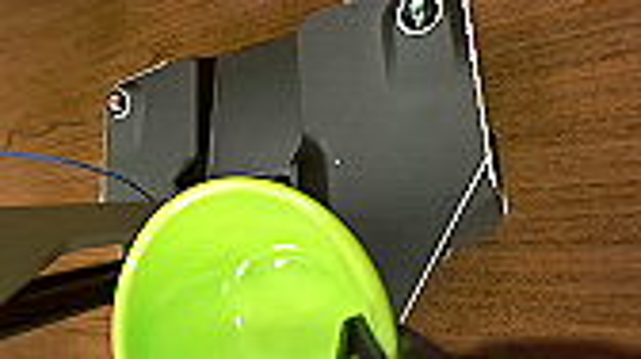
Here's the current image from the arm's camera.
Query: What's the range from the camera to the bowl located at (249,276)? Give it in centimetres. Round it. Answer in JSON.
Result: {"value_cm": 17}
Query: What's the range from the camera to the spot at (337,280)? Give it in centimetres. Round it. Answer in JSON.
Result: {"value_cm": 15}
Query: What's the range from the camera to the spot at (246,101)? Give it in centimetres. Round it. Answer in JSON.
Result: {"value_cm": 58}
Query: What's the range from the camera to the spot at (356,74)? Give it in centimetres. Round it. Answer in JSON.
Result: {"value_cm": 46}
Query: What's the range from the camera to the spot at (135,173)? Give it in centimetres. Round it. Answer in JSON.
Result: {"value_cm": 61}
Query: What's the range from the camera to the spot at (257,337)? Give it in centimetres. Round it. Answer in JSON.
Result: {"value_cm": 16}
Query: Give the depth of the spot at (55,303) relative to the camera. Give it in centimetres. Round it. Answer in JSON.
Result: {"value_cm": 28}
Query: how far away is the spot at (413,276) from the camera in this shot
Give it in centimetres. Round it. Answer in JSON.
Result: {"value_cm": 39}
